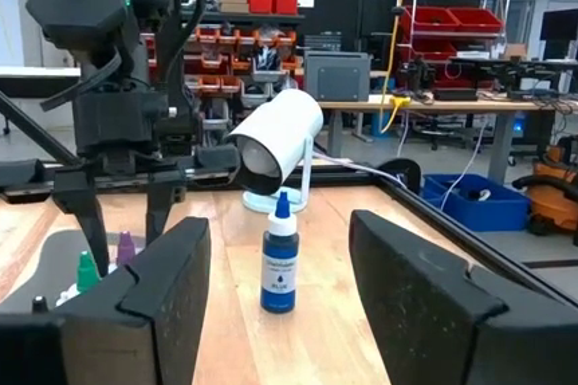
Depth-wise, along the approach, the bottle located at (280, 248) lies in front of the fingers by 236 millimetres.
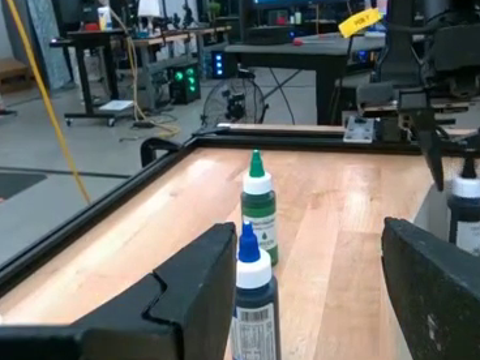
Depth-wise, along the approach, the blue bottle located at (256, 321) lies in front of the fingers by 127 millimetres.
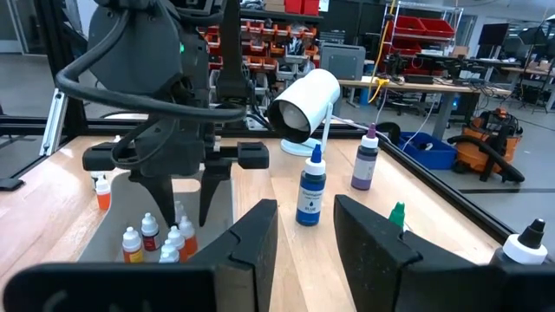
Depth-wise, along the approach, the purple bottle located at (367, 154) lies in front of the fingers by 332 millimetres.
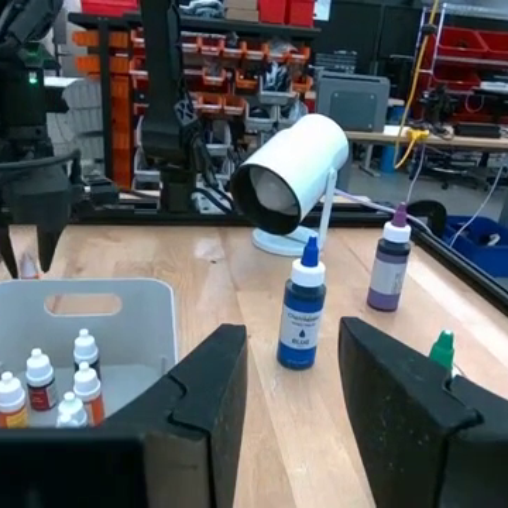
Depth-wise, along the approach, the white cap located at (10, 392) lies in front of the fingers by 143 millimetres.
